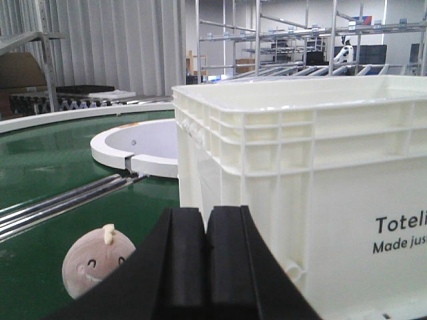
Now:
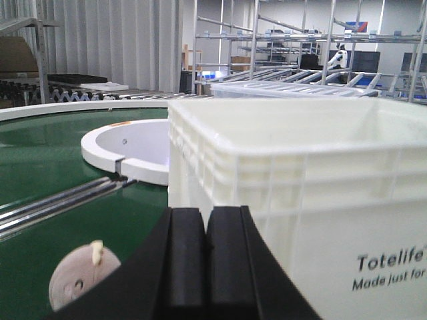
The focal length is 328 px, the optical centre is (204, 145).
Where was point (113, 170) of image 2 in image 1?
[123, 167]
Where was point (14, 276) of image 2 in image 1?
[28, 267]
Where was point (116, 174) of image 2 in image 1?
[126, 171]
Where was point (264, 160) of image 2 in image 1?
[271, 117]
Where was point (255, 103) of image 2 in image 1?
[261, 83]
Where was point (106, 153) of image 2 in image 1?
[116, 151]
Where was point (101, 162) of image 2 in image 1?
[111, 160]
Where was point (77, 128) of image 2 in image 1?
[86, 133]
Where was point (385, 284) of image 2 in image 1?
[408, 246]
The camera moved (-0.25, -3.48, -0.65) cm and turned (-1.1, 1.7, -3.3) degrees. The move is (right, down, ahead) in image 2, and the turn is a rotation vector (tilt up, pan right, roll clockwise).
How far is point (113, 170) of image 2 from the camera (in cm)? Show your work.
In image 1: (123, 167)
Lens distortion: small
Corrected for the turn = (123, 167) rotated by (1.1, -1.7, 3.3) degrees = (112, 156)
Disparity in y = 156 - 170 = -14 px
Pixels from centre = 156 - 145 = 11 px
Depth = (focal length * move down - pixels from centre * move ahead) / disparity = (328 * (-3.48) - 11 * (-0.65)) / (-14) = (-1141.44 - (-7.15)) / (-14) = -1134.29 / (-14) = 81.0 cm
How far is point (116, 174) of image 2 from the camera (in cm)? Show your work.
In image 1: (126, 171)
Lens distortion: small
Corrected for the turn = (126, 171) rotated by (1.1, -1.7, 3.3) degrees = (115, 160)
Disparity in y = 160 - 174 = -14 px
Pixels from centre = 160 - 145 = 15 px
Depth = (focal length * move down - pixels from centre * move ahead) / disparity = (328 * (-3.48) - 15 * (-0.65)) / (-14) = (-1141.44 - (-9.75)) / (-14) = -1131.69 / (-14) = 80.8 cm
